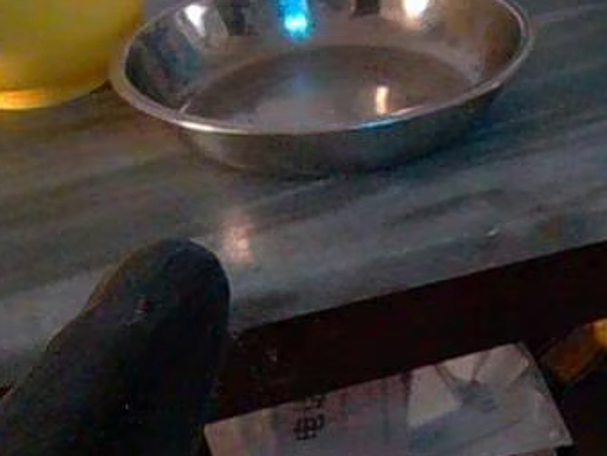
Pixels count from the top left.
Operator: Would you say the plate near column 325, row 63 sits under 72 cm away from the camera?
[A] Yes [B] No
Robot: [A]
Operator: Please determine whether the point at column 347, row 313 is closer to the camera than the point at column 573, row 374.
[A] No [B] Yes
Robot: [B]
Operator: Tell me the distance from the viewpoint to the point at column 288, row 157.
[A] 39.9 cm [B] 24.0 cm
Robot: [B]
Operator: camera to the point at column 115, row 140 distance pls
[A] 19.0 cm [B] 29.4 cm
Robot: [B]
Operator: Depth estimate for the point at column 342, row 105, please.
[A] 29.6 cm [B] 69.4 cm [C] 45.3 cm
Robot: [A]
